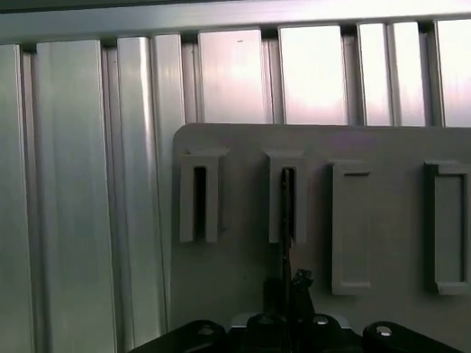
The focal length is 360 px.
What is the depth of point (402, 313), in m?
0.168
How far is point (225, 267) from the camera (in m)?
0.167
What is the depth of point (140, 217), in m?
0.173
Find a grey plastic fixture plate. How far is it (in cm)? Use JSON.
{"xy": [414, 217], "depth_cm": 16.9}
